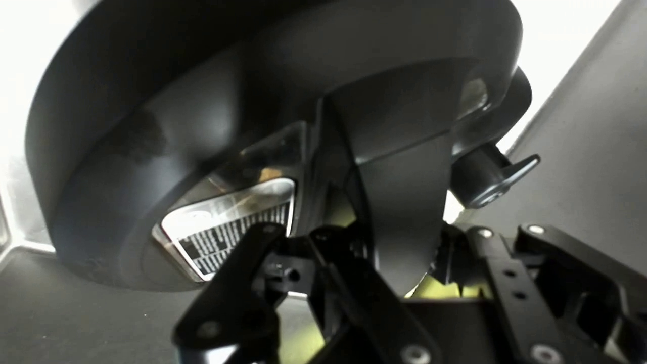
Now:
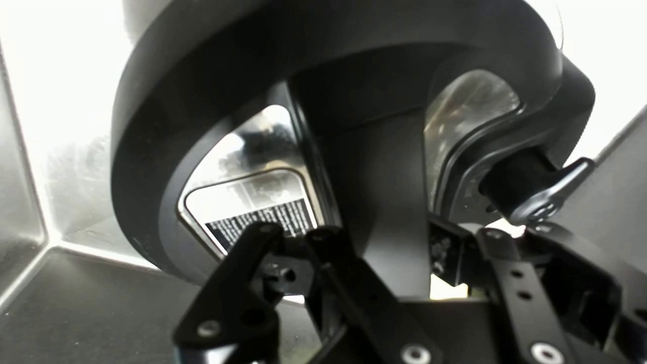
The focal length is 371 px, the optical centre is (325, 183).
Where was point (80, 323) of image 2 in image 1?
[47, 318]
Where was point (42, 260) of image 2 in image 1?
[5, 259]
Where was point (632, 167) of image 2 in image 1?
[540, 151]
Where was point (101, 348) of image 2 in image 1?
[69, 340]
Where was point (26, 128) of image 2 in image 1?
out of view
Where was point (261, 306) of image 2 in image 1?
on the gripper
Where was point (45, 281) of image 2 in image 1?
[9, 280]
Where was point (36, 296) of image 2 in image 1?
[0, 294]
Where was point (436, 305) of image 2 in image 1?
on the gripper
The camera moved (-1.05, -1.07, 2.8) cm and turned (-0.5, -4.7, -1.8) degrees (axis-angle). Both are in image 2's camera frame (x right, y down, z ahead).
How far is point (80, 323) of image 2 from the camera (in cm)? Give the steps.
Same point in image 1: (47, 318)
Lens distortion: small
With the camera's turn undone = (47, 318) rotated by (0.5, 4.7, 1.8) degrees = (89, 299)
Parallax in y = 299 - 323 = -24 px
Pixels from centre = 299 - 183 = 116 px
Depth = (focal length * move down - pixels from centre * move ahead) / parallax = (371 * (-1.07) - 116 * 2.8) / (-24) = (-396.97 - 324.8) / (-24) = -721.77 / (-24) = 30.1 cm
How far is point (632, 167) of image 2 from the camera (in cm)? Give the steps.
Same point in image 1: (540, 151)
Lens distortion: small
With the camera's turn undone = (540, 151) rotated by (0.5, 4.7, 1.8) degrees = (584, 154)
Parallax in x = 584 - 632 = -48 px
Pixels from centre = 584 - 325 = 259 px
Depth = (focal length * move right - pixels from centre * move ahead) / parallax = (371 * (-1.05) - 259 * 2.8) / (-48) = (-389.55 - 725.2) / (-48) = -1114.75 / (-48) = 23.2 cm
